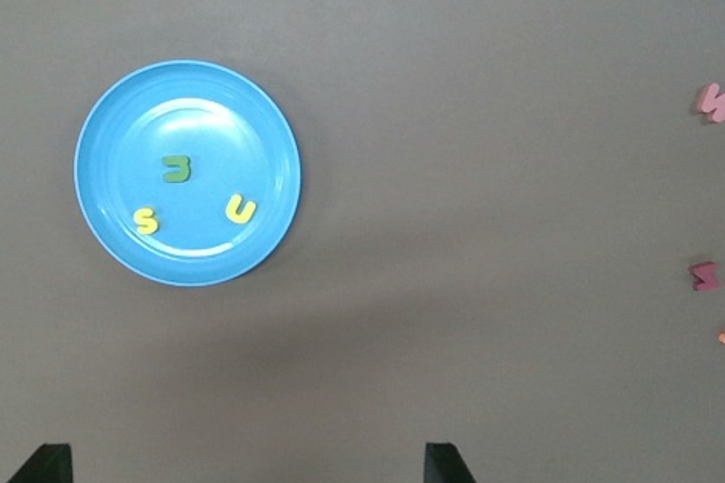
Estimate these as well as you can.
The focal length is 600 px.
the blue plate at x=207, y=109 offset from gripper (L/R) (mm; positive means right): -62
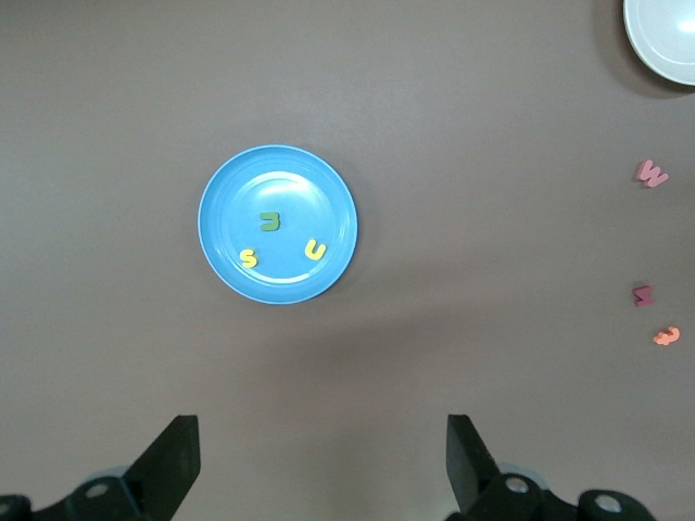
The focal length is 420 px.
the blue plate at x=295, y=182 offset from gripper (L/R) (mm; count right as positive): -59
